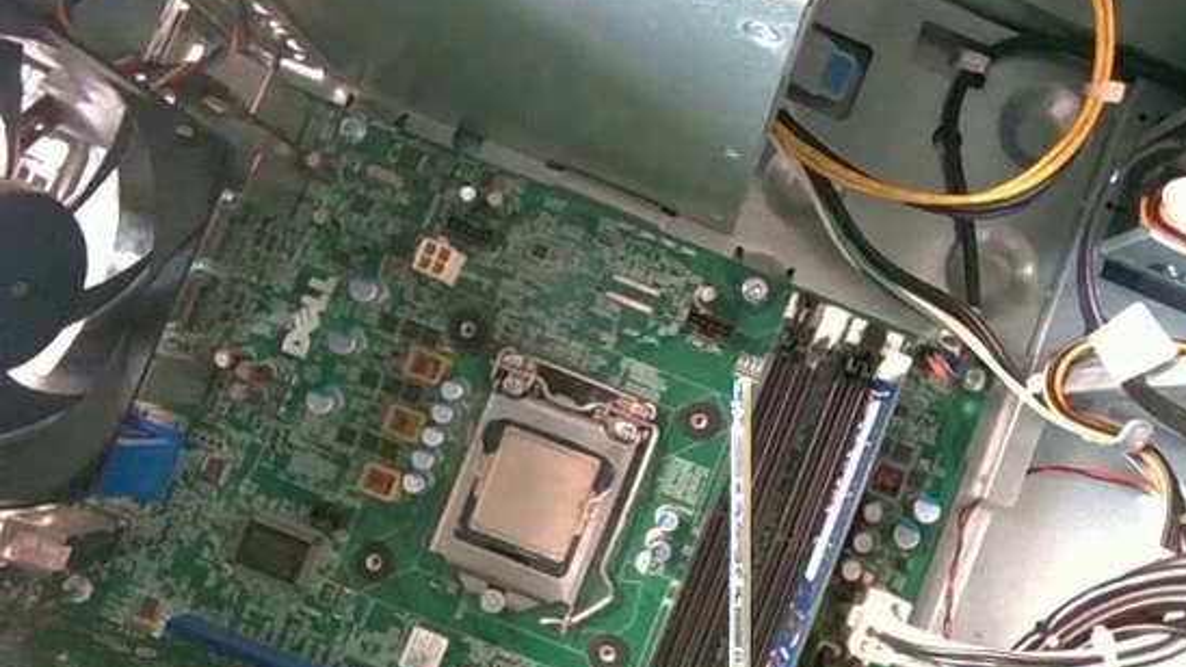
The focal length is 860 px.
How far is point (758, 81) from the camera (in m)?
0.154
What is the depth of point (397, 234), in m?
0.260
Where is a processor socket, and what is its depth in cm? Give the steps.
Position in the image: (555, 464)
Edges: (506, 594), (584, 378)
Apparent size = √((584 − 506)² + (594 − 378)²) = 230 px
Physical size ≈ 6.8 cm
Depth = focal length × physical size ÷ apparent size = 860 × 6.8 ÷ 230 = 25.4 cm
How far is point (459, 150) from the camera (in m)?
0.270
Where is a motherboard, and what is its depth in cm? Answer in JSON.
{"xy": [416, 587], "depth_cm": 25.7}
